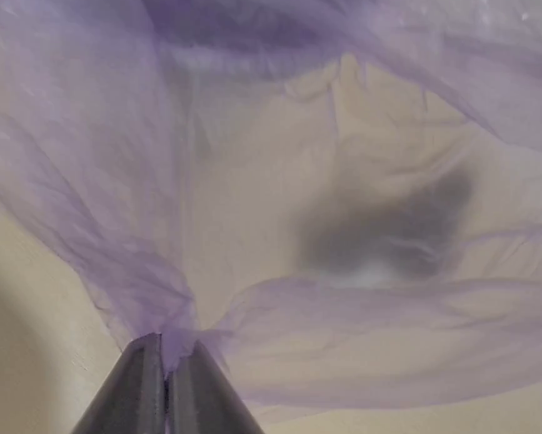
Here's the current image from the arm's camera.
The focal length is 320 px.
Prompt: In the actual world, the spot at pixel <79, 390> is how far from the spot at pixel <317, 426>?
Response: 282 mm

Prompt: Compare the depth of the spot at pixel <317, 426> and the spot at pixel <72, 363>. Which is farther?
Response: The spot at pixel <317, 426>

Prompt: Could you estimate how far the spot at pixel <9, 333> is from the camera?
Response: 243 mm

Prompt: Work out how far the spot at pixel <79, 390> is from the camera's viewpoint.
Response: 270 mm

